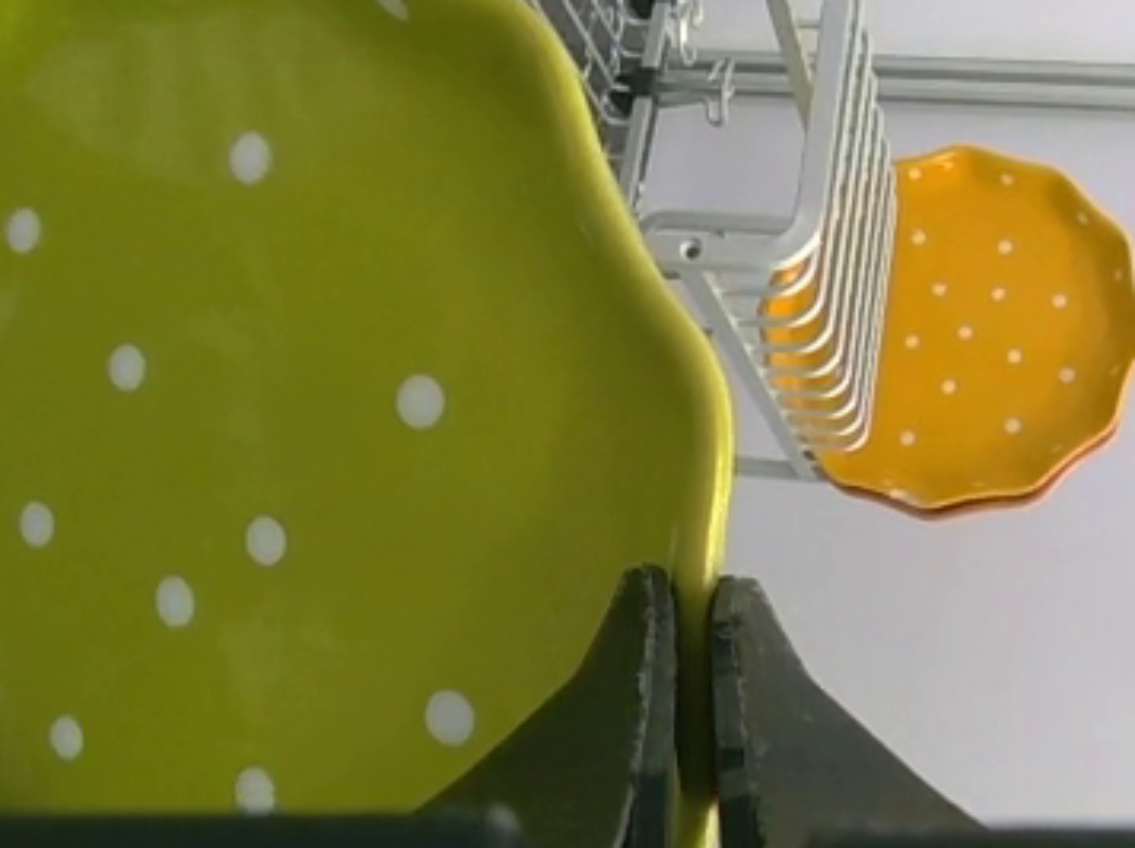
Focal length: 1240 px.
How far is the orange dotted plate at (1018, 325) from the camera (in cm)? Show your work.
Actual size ≈ 18.7 cm
Opposite edges: (956, 509), (1045, 168)
Size in the image = √((1045 − 956)² + (509 − 168)²) = 352 px
Depth = focal length × actual size / size in the image = 1240 × 18.7 / 352 = 65.9 cm
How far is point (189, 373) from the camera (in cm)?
18.4
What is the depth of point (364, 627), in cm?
17.2
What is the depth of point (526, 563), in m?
0.165
